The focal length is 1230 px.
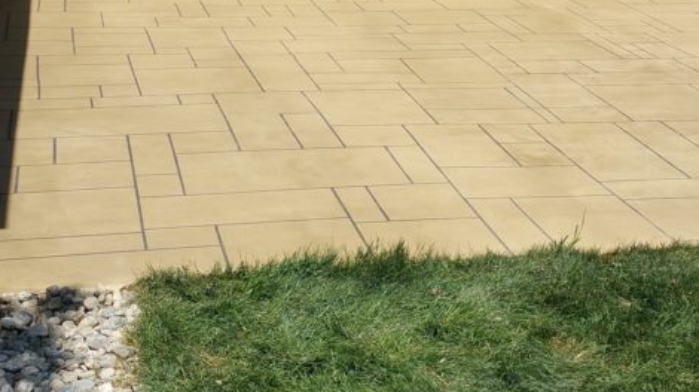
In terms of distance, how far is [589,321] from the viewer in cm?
396

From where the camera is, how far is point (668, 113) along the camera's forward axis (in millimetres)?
6673

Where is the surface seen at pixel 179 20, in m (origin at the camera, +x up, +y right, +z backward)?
(1.22, -1.17, -8.56)

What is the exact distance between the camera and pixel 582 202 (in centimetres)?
522

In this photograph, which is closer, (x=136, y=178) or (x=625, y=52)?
(x=136, y=178)

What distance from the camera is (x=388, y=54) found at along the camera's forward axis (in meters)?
7.82

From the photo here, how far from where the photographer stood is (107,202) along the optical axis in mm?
5002

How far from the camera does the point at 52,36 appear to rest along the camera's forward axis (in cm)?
789

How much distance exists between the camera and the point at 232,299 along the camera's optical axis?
4.05 meters

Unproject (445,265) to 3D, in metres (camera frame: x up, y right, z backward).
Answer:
(-0.25, 0.34, -4.41)

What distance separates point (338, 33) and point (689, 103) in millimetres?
2559

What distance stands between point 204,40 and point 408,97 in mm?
1767

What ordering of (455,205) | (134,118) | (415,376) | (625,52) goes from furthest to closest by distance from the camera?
1. (625,52)
2. (134,118)
3. (455,205)
4. (415,376)

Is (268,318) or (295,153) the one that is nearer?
(268,318)

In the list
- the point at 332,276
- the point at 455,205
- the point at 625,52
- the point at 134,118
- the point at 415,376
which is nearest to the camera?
the point at 415,376

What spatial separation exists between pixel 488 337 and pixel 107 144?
253cm

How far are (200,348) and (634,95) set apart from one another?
405 centimetres

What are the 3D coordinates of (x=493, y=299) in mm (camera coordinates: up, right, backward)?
(-343, 478, -4103)

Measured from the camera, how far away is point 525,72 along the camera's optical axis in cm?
753

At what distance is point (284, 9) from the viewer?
9143 millimetres

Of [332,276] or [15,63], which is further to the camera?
[15,63]

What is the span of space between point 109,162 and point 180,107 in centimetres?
96

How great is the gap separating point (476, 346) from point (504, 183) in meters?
1.75
